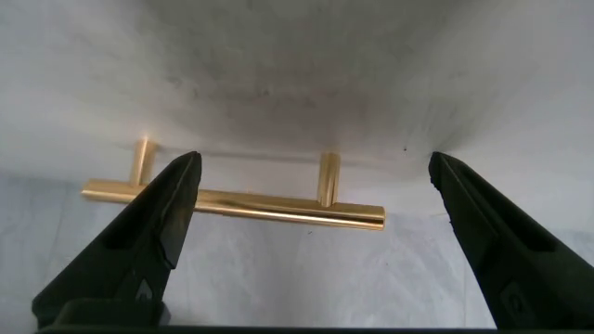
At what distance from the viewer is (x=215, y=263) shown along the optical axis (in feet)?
1.80

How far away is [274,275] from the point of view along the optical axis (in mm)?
535

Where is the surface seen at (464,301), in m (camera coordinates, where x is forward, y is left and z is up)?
(0.501, -0.280, -0.226)

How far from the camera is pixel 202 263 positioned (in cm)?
55.1

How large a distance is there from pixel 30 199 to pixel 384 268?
2.324 ft

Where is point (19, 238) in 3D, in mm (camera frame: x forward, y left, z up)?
(595, 547, -143)

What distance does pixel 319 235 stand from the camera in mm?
543

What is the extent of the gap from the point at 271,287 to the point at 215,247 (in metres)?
0.12

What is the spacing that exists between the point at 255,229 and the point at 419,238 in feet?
0.96

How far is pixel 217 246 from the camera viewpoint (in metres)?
0.56

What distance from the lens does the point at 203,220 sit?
1.870 feet

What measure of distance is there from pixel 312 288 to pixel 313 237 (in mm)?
85

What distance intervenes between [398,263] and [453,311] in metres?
0.11

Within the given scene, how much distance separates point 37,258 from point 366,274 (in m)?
0.62

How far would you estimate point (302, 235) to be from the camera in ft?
1.79

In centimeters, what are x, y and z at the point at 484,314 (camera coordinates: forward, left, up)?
(48.9, -30.7, -24.0)

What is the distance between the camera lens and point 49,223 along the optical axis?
59.9 cm

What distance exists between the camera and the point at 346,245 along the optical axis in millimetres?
536
